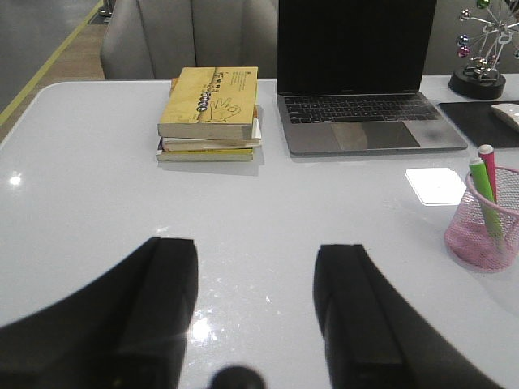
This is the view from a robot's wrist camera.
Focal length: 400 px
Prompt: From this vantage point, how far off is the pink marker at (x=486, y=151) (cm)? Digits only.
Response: 45.1

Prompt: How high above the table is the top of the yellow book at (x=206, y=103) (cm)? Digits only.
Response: 6.9

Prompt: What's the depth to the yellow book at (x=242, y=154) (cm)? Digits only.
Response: 63.1

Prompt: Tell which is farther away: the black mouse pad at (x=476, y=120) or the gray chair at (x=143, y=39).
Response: gray chair

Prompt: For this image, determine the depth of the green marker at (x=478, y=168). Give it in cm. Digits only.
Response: 45.2

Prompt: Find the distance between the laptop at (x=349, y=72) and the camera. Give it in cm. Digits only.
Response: 79.9

